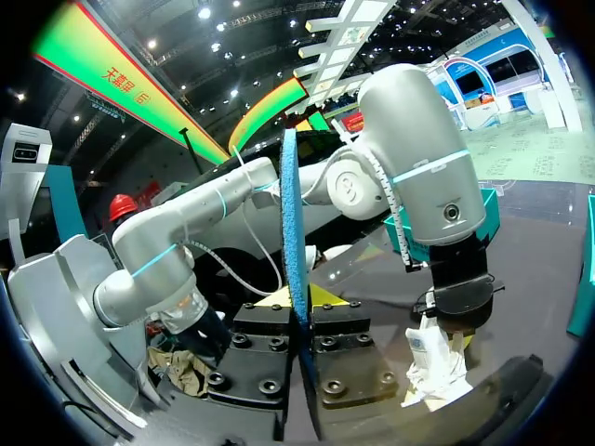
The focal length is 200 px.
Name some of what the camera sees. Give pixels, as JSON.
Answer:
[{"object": "insole", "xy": [293, 224]}]

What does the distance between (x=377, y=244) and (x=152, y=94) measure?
19.840ft

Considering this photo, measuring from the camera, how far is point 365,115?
187mm

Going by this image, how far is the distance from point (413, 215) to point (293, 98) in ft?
24.194

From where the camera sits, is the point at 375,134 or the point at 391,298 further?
the point at 391,298

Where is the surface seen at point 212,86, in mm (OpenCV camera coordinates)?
(-2905, -4141, 4956)

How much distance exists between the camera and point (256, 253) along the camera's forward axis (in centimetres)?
263.0

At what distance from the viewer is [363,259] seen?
2.719 feet

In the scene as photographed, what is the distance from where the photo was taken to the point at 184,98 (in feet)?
15.287

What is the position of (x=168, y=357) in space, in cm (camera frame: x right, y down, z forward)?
(-120.3, 129.6, 111.3)

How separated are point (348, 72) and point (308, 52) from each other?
2203mm

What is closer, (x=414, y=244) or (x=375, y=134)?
(x=375, y=134)

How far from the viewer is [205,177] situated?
2.522m

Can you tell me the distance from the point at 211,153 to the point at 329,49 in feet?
19.094

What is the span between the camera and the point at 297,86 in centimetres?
617.2

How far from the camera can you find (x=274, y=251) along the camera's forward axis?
8.836 feet

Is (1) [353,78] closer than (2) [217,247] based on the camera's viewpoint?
No

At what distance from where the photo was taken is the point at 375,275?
0.681m
